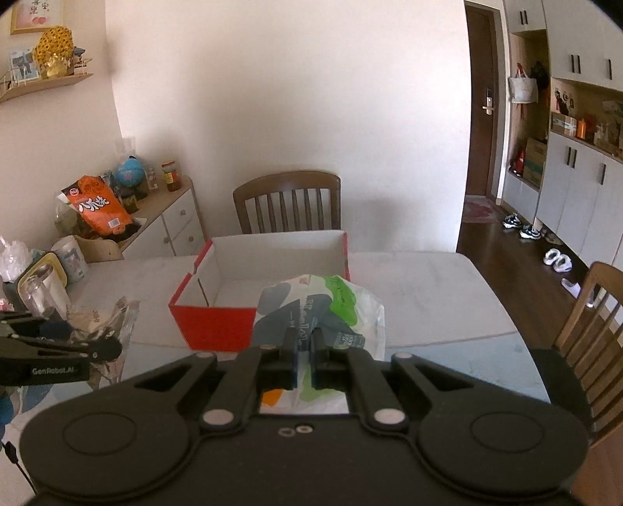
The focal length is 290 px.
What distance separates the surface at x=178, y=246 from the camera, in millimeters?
Looks like 1149 millimeters.
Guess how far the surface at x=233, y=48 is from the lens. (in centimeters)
Estimated at 90.5 centimeters.
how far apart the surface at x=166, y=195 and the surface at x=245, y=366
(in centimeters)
Looks like 129.7 centimeters.
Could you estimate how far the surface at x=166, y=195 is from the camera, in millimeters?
It's about 1172 millimeters away.
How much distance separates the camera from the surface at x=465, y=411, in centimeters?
The surface at x=465, y=411 sits about 5.3 centimeters away.
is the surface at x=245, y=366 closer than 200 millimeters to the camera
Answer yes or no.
Yes
